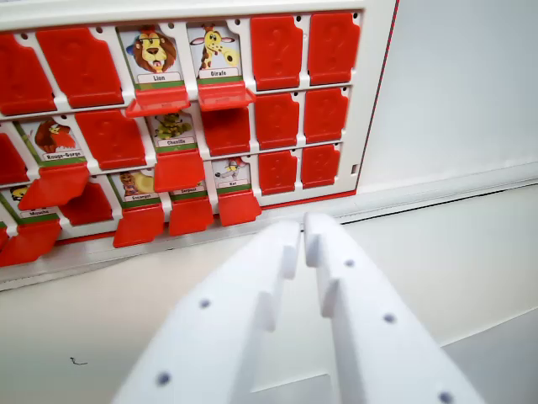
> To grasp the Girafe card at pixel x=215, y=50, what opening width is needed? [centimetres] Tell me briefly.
To fit around the Girafe card at pixel x=215, y=50, the fingers should spread 2.4 cm.
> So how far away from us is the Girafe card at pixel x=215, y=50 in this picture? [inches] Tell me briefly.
From the lens, the Girafe card at pixel x=215, y=50 is about 6.0 in away.
